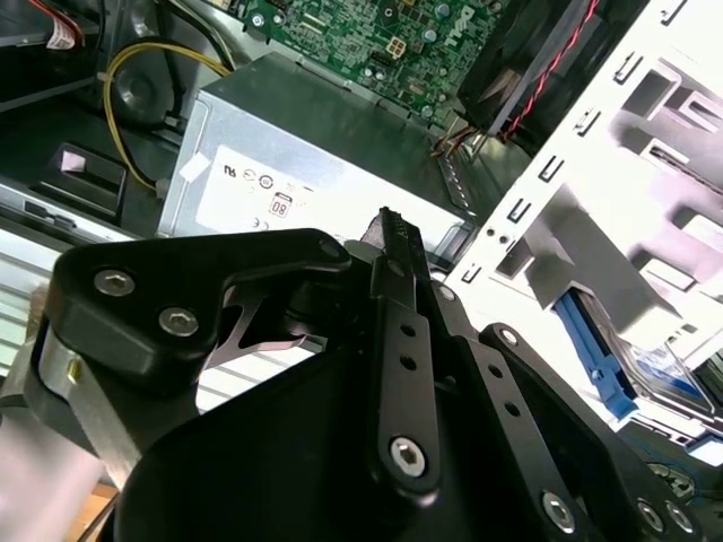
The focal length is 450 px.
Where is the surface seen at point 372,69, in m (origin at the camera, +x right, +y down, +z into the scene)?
(0.008, -0.138, 0.309)

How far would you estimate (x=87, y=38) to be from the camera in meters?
0.290

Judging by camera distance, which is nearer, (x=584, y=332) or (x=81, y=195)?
(x=81, y=195)

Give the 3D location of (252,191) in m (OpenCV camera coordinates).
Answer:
(-0.051, -0.036, 0.211)

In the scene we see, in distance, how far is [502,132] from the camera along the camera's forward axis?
0.197 m

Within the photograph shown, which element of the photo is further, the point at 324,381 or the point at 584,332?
the point at 584,332

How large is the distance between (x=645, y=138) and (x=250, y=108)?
0.286 metres

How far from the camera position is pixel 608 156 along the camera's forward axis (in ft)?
1.140

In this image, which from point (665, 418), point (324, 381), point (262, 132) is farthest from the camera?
point (665, 418)

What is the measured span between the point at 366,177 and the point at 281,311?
11.3cm

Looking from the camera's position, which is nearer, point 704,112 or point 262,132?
point 262,132

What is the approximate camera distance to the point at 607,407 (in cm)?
28.4

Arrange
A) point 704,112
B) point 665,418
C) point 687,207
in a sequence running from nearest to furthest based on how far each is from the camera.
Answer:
point 665,418, point 704,112, point 687,207

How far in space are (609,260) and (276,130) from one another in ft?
0.812

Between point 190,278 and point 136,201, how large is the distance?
0.663ft

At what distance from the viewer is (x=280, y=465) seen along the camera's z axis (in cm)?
6.3

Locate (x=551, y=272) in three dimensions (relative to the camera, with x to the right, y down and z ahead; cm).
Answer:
(16.8, 0.4, 39.0)

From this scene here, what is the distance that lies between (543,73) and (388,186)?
78 mm

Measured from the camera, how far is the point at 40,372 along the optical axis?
81 millimetres

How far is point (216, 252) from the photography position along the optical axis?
9.4cm

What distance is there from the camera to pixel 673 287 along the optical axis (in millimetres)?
395

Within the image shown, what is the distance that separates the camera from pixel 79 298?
0.227ft

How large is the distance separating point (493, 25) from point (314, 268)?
26.7 centimetres
